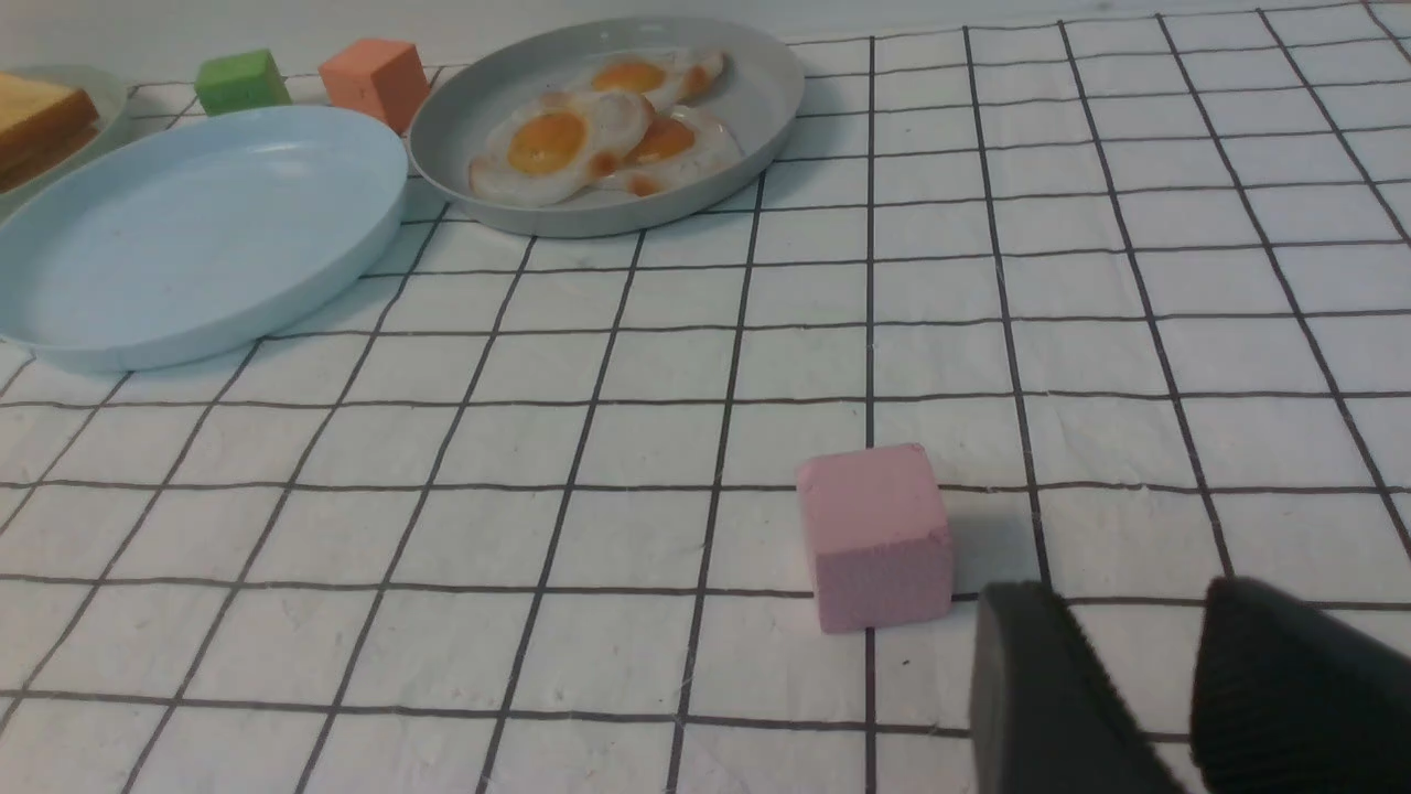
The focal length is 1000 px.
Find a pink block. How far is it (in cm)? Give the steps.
Position in the image: (876, 536)
Endpoints: (864, 450), (890, 627)
Apparent size = √((890 - 864)² + (627 - 450)²) = 179 px
True size ≈ 4.7 cm
Depth = focal length × true size / apparent size = 1000 × 4.7 / 179 = 26.3 cm
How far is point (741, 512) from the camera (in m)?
0.303
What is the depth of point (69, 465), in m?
0.356
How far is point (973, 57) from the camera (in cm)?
49.8
